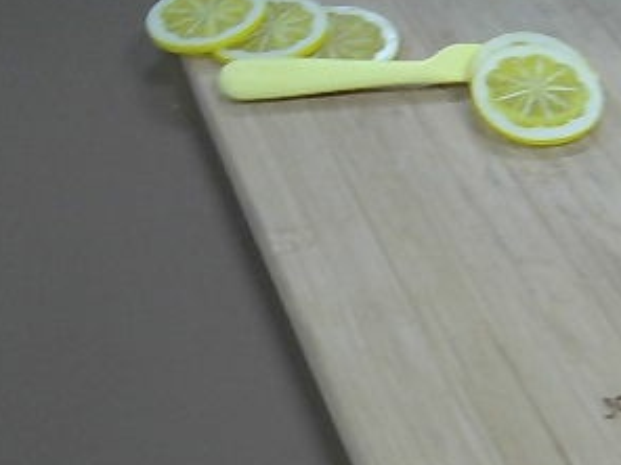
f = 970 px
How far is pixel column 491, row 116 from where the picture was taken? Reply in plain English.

The camera is 428 mm from pixel column 491, row 116.

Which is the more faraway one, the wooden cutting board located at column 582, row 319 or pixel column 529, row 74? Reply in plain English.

Pixel column 529, row 74 is more distant.

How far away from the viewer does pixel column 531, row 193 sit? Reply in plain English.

Its depth is about 405 mm.

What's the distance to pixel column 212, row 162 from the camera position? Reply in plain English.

Its depth is about 456 mm.

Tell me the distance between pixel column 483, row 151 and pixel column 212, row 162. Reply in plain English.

About 123 mm, straight-line.

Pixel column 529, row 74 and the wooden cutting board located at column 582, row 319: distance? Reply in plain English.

Around 136 mm.

